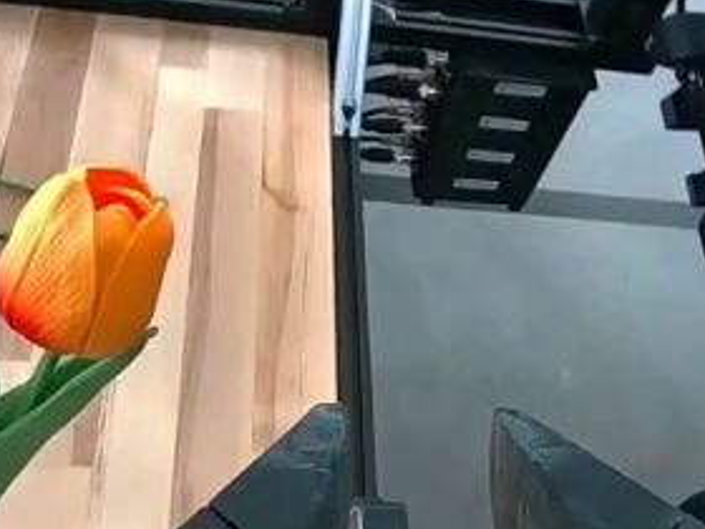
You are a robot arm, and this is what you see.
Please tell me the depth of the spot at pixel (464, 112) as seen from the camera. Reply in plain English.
Approximately 0.733 m.
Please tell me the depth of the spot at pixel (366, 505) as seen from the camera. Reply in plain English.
Approximately 0.415 m.
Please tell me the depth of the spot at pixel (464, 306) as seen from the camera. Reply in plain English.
Approximately 1.605 m.
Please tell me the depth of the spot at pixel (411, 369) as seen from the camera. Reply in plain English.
Approximately 1.506 m.
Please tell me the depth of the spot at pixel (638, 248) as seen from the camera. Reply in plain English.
Approximately 1.769 m.
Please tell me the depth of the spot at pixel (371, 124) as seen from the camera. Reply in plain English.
Approximately 0.750 m.
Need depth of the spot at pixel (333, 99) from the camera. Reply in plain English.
0.631 m from the camera.
